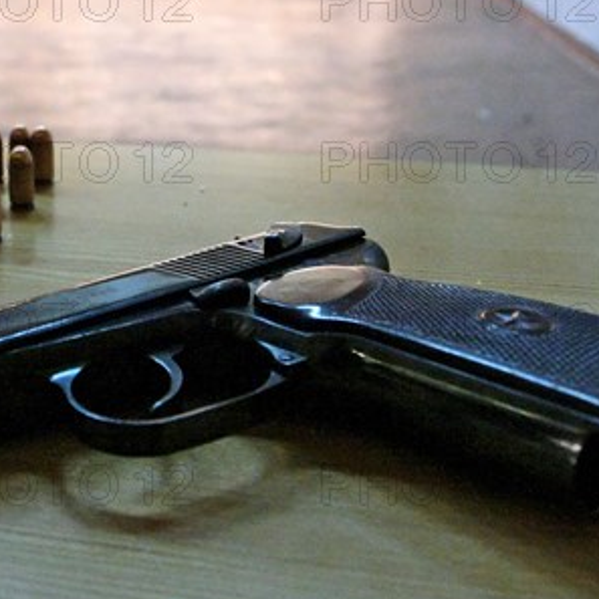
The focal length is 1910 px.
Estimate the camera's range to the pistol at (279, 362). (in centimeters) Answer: 37.3
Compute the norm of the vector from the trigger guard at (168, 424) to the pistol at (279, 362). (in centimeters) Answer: 3.1
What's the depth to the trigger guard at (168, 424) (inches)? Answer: 13.9
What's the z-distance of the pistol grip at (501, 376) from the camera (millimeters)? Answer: 347
